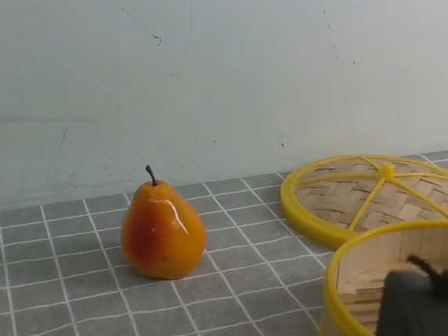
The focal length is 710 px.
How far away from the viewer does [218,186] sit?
83.4cm

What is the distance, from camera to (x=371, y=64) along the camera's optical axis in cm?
83.8

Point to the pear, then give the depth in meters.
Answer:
(162, 235), 0.612 meters

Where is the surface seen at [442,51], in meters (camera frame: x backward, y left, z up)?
(-0.866, -0.257, 0.138)

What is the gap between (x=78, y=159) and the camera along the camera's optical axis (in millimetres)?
756

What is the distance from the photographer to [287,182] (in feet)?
2.652

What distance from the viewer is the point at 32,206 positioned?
769mm

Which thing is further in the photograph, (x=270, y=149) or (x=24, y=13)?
(x=270, y=149)

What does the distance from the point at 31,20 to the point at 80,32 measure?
50 mm

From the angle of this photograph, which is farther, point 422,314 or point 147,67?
point 147,67

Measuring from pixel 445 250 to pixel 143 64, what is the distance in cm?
34.3

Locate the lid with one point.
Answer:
[385, 198]

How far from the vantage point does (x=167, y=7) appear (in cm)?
71.8

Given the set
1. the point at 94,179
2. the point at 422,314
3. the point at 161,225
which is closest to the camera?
the point at 422,314

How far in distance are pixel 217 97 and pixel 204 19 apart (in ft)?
0.299

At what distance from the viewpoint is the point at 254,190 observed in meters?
0.829

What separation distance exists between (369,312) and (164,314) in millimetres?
168

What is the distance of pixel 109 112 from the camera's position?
2.447 feet

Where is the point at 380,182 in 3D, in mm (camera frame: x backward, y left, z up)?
(-786, -167, -15)
